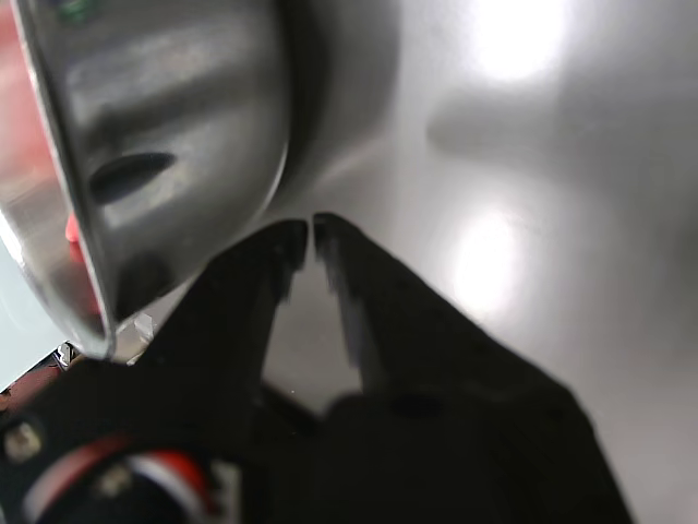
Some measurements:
**Could you work out the distance between the point at (x=232, y=96) and the point at (x=594, y=187)?
A. 114 millimetres
B. 79 millimetres**
A. 114 millimetres

**What distance separates the point at (x=461, y=102) from the camera?
A. 34 millimetres
B. 139 millimetres
C. 69 millimetres**
B. 139 millimetres

**Say the depth of the point at (x=232, y=96).
A. 199 millimetres
B. 134 millimetres
C. 90 millimetres**
B. 134 millimetres

